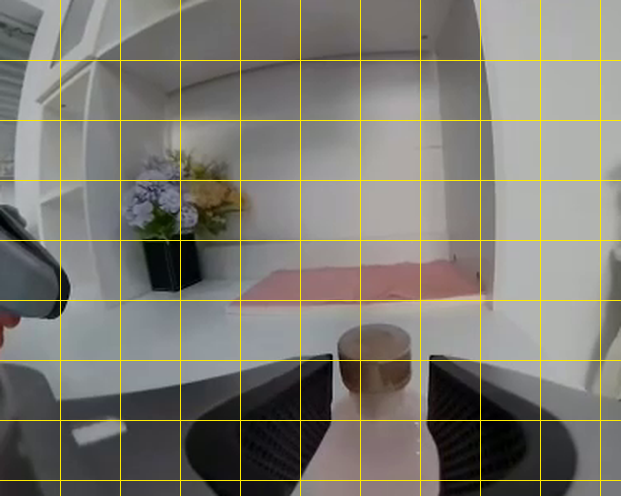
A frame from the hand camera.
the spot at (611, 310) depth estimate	366 millimeters.
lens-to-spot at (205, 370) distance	263 millimeters.
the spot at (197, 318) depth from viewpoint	403 millimeters.
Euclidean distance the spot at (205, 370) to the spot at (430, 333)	256 millimeters.
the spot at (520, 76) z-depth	357 millimeters.
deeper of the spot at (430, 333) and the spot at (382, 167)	The spot at (382, 167).
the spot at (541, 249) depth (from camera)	415 millimeters.
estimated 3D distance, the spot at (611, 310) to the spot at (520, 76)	721 millimeters.
